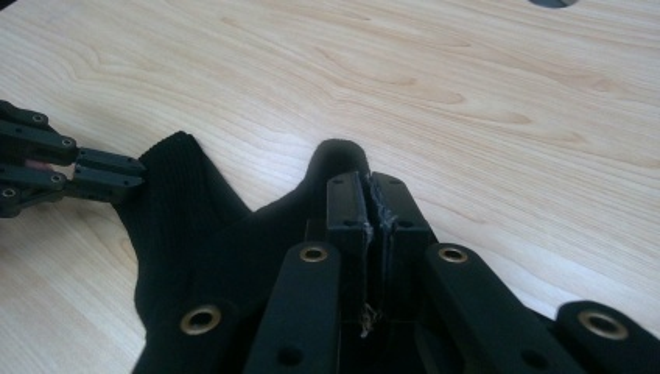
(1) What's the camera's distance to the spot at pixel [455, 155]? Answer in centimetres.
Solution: Estimated at 24.1 cm.
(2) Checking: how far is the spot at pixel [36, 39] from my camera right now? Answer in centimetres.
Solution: Roughly 36.0 cm.
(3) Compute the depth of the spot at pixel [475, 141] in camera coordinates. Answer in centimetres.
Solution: Somewhere near 24.6 cm.
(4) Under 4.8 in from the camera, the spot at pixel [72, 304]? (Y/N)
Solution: N
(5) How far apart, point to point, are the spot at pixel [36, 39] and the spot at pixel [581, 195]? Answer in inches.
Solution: 20.7 in
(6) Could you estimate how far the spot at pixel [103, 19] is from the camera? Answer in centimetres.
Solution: Approximately 36.8 cm.
